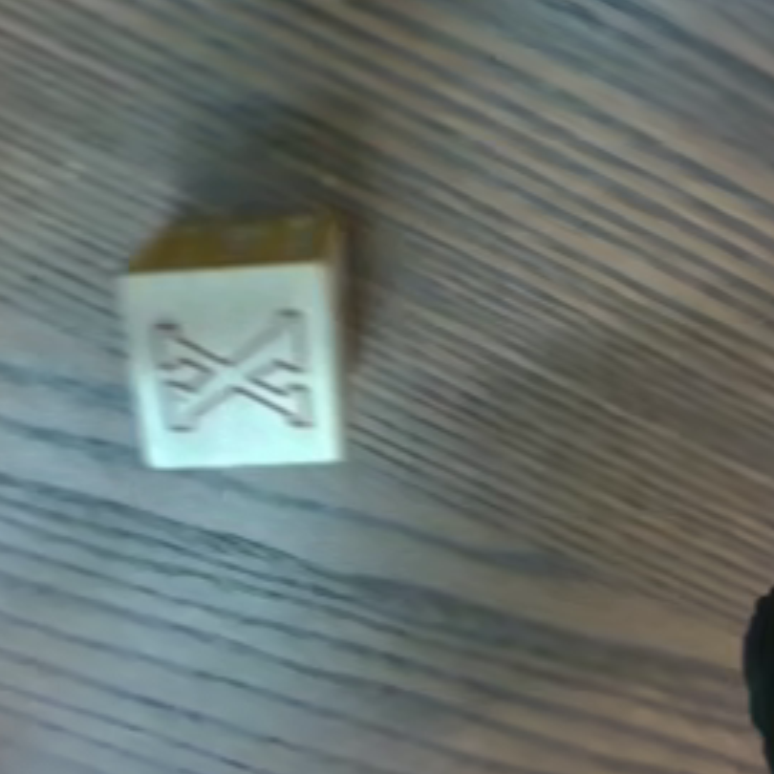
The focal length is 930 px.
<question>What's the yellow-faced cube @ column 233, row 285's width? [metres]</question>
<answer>I'd put it at 0.030 m.</answer>
